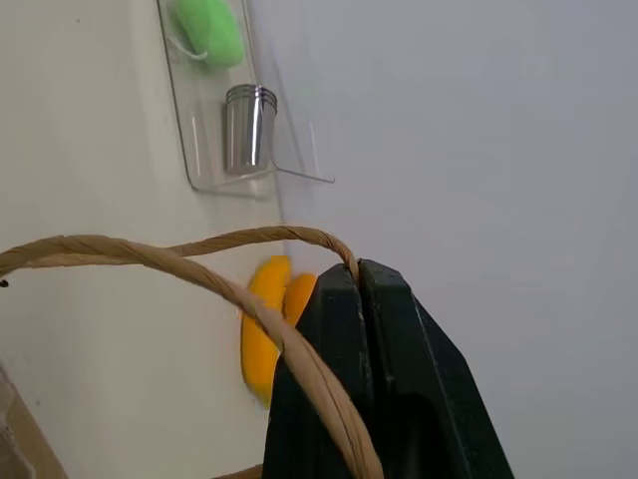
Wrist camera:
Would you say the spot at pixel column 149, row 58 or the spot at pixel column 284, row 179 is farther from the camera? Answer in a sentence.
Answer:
My answer is the spot at pixel column 284, row 179.
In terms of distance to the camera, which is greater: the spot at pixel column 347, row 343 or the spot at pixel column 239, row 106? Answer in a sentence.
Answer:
That would be the spot at pixel column 239, row 106.
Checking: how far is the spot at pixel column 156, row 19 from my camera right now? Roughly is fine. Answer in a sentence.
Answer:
The camera is 39 centimetres from the spot at pixel column 156, row 19.
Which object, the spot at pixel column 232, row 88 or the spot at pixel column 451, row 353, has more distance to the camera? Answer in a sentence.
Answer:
The spot at pixel column 232, row 88 is more distant.
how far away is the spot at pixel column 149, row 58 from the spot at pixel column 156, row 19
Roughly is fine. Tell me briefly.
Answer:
Close to 5 centimetres.
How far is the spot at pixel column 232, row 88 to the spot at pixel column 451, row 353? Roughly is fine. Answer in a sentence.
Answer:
I get 45 centimetres.
